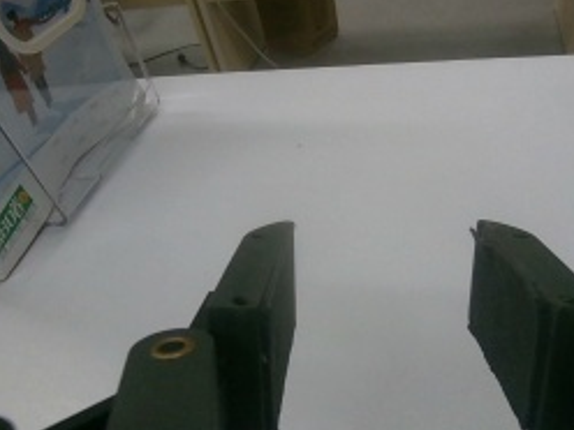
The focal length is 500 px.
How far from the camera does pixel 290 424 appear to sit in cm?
19.8

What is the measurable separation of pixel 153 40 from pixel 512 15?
1560 millimetres

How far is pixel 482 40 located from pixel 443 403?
1867mm

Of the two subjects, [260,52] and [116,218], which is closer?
[116,218]

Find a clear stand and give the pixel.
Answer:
[68, 98]

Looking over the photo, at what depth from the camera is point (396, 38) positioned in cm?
193.7

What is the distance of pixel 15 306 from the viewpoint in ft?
0.944

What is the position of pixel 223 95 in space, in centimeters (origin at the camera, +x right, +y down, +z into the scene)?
(-5.0, -9.6, 41.8)

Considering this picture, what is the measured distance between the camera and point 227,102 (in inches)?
16.03

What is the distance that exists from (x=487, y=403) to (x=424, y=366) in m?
0.028

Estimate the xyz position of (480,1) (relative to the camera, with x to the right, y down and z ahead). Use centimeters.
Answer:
(80.5, -89.1, 203.6)

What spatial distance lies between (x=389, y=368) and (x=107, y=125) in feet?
0.924

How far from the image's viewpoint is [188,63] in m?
2.132

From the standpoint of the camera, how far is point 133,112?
0.407m

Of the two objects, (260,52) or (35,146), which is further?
(260,52)

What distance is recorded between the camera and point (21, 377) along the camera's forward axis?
24.9 cm

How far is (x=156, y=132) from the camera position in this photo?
1.300 ft

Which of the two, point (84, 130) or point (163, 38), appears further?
point (163, 38)
